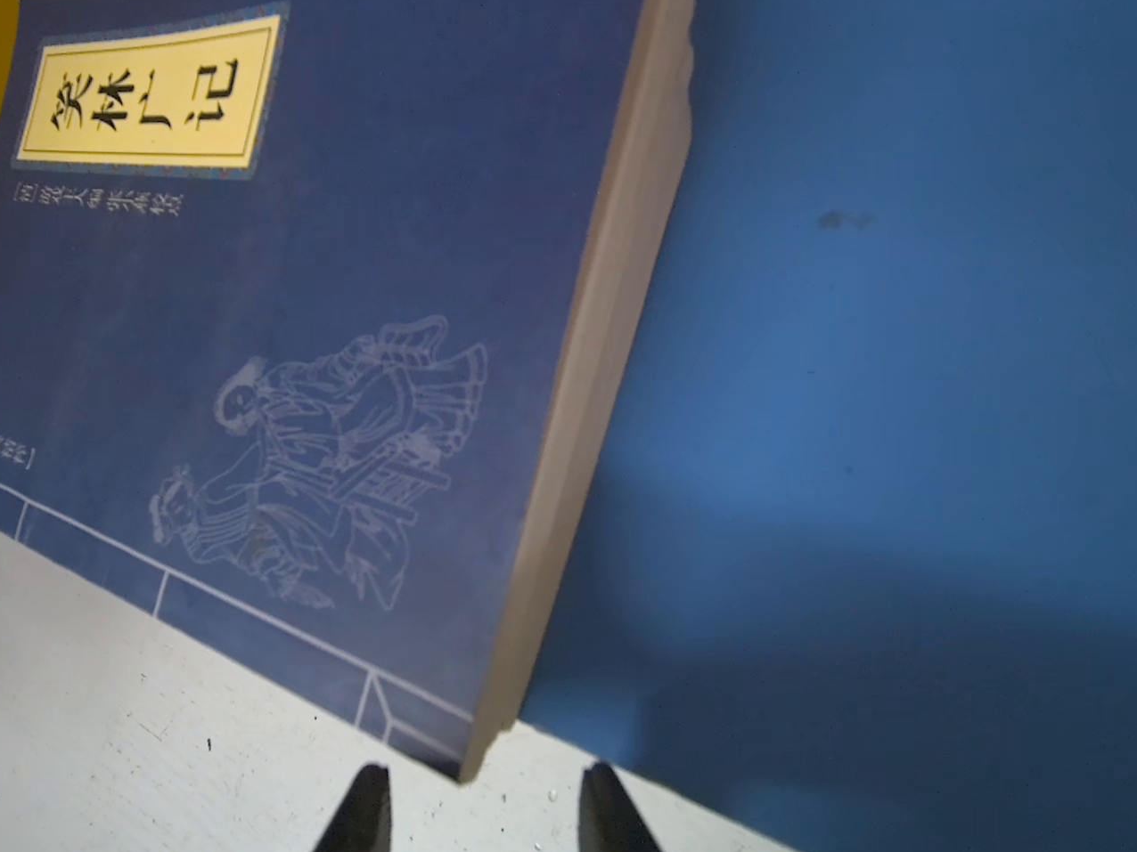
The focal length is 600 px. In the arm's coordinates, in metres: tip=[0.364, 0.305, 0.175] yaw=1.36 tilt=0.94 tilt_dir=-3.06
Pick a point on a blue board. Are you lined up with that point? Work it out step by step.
Blue board: pixel (946, 616)
Going straight down, the gripper lands at: (477, 792)
Error right in the picture ≈ 0.073 m
Error up in the picture ≈ 0.023 m
Picture right, in the arm's axes = (cos(yaw), sin(yaw)) = (cos(1.36), sin(1.36)) = (0.209, 0.978)
Picture up, in the arm's axes = (-sin(yaw), cos(yaw)) = (-0.978, 0.209)
Move = error right × picture right + error up × picture up = 0.073 × (0.209, 0.978) + 0.023 × (-0.978, 0.209) = (-0.007, 0.076) m
Target = tip + move = (0.364, 0.305) + (-0.007, 0.076) = (0.357, 0.381) m
Length of the move = √((-0.007)² + 0.076²) = 0.076 m
Lined up (within 0.02 m)? 0.076 ≥ 0.02, so no
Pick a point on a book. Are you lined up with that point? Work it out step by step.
Book: pixel (282, 330)
Going straight down, the gripper lands at: (477, 792)
Error right in the picture ≈ -0.029 m
Error up in the picture ≈ 0.073 m
Picture right, in the arm's axes = (cos(yaw), sin(yaw)) = (cos(1.36), sin(1.36)) = (0.209, 0.978)
Picture up, in the arm's axes = (-sin(yaw), cos(yaw)) = (-0.978, 0.209)
Move = error right × picture right + error up × picture up = -0.029 × (0.209, 0.978) + 0.073 × (-0.978, 0.209) = (-0.077, -0.013) m
Target = tip + move = (0.364, 0.305) + (-0.077, -0.013) = (0.287, 0.292) m
Length of the move = √((-0.077)² + (-0.013)²) = 0.078 m
Lined up (within 0.02 m)? 0.078 ≥ 0.02, so no
